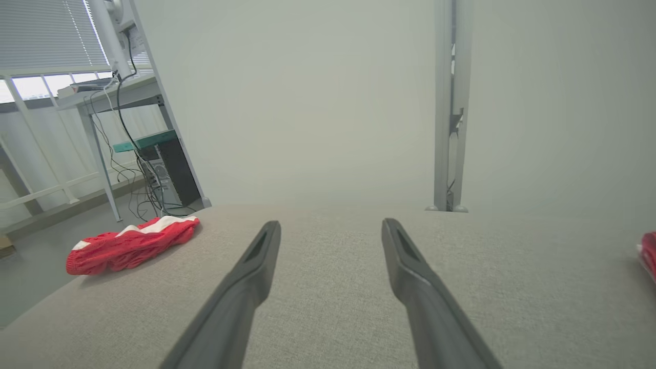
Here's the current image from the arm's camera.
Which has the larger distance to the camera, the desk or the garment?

desk

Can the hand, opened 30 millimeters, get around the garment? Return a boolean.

False

